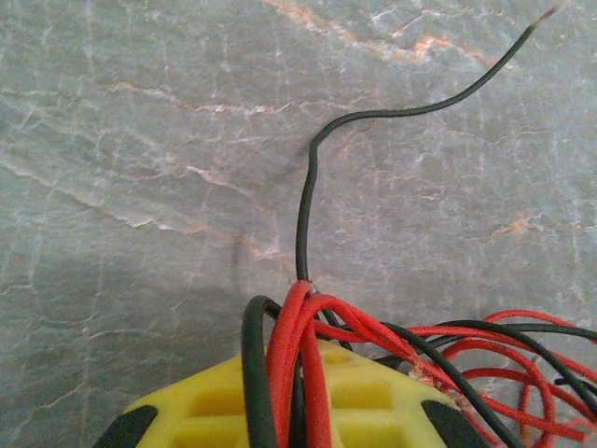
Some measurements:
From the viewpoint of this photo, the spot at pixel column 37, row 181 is 9.9 cm away.
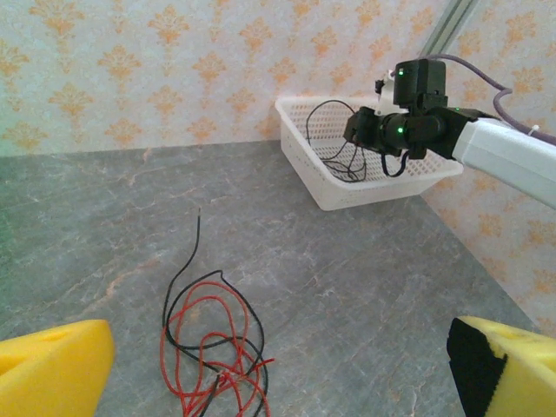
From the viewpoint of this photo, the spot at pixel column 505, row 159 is 38.0 cm away.
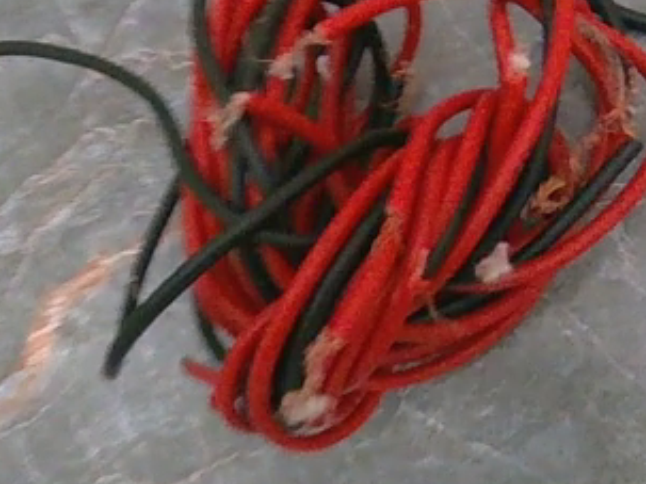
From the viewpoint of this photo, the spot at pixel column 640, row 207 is 16.4 cm away.
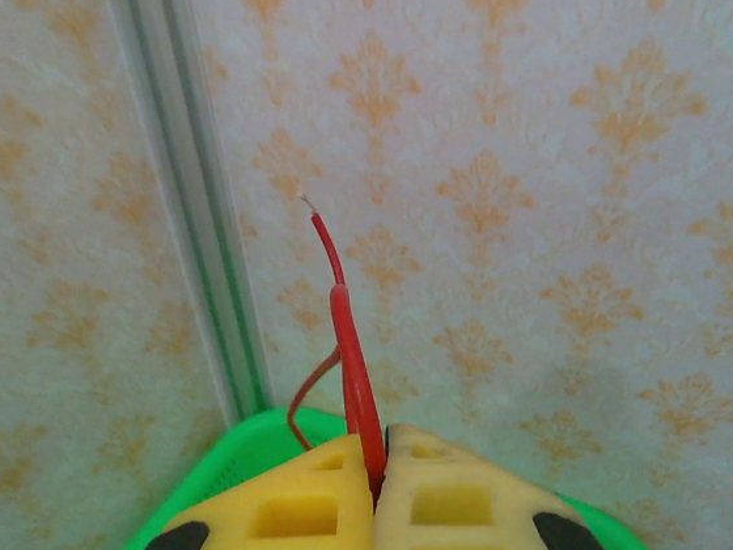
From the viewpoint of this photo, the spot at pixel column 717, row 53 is 22.2 cm away.
